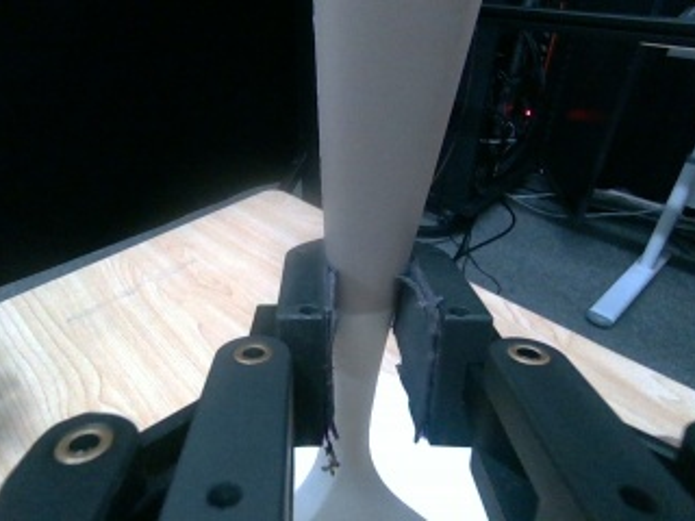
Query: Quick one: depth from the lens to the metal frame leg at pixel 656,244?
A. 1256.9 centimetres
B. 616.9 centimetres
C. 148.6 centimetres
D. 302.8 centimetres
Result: C. 148.6 centimetres
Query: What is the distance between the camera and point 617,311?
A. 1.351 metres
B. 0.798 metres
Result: A. 1.351 metres
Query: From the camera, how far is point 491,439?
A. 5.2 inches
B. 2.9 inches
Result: B. 2.9 inches
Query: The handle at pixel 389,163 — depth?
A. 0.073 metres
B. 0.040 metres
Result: A. 0.073 metres
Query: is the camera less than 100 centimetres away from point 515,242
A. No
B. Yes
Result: A. No
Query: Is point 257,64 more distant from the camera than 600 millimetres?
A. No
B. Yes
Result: B. Yes
